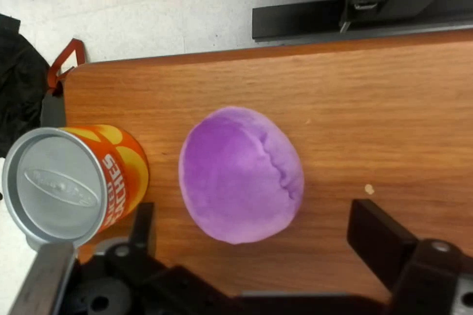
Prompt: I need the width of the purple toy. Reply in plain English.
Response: It measures about 0.057 m.

